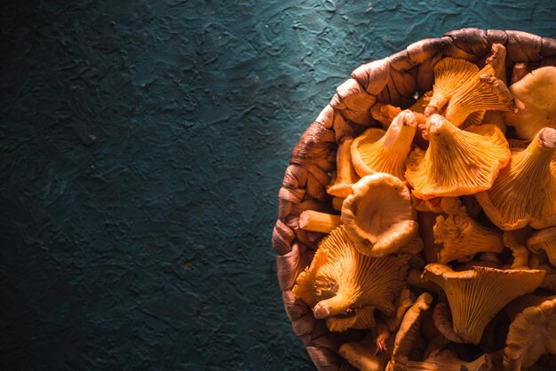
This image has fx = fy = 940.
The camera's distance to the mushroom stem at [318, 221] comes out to 46.7 cm.
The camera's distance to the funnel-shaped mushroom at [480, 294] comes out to 42.1 cm.
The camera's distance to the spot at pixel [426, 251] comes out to 45.4 cm.
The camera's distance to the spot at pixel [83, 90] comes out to 57.0 cm.
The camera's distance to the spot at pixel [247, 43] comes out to 55.9 cm.
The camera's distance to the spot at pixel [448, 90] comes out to 45.8 cm.
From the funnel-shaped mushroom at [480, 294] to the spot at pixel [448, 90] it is 10.2 cm.
